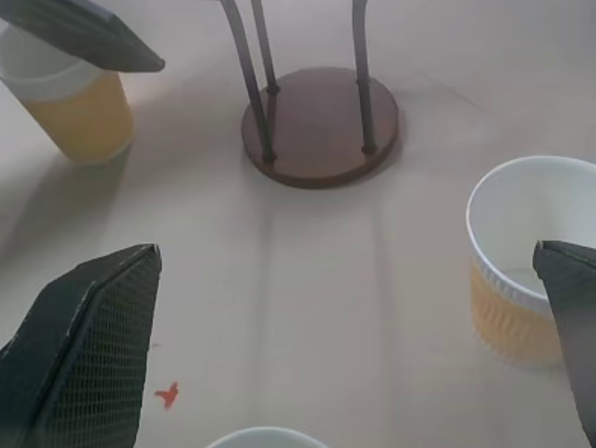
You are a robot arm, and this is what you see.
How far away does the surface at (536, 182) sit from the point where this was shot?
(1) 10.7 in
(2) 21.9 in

(1)

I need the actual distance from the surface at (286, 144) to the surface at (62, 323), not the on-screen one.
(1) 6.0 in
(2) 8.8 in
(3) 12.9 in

(3)

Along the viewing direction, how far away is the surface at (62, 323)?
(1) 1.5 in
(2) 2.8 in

(2)

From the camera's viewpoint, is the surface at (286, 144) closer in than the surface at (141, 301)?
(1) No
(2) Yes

(1)

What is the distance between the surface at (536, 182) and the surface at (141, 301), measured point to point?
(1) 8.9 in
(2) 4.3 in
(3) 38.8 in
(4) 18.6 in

(1)

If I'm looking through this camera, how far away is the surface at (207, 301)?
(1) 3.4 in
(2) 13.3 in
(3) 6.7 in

(2)

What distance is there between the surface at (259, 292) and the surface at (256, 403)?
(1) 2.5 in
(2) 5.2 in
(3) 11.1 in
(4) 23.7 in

(1)

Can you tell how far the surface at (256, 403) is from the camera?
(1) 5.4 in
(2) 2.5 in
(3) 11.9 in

(3)

